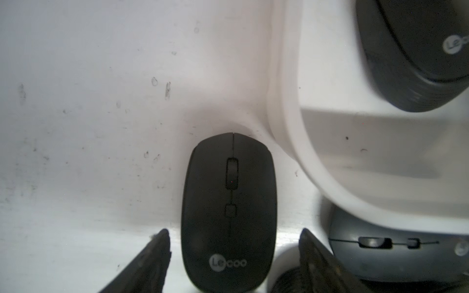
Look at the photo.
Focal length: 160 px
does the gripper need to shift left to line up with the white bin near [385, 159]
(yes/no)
no
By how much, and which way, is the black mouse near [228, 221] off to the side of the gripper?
0.003 metres to the left
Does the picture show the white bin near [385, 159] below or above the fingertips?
above
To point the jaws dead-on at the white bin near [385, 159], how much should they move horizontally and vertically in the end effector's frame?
0.111 metres to the right, 0.024 metres up
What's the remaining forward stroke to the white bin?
0.039 metres
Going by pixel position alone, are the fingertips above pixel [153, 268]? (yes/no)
yes
